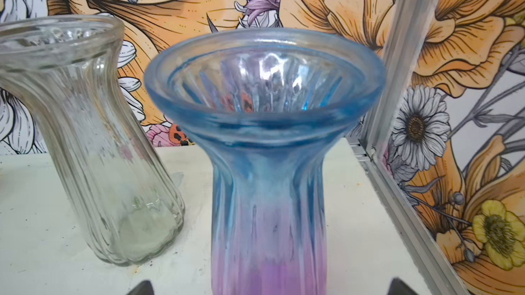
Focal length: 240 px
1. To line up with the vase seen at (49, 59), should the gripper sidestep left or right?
left
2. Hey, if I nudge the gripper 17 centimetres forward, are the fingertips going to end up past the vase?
yes
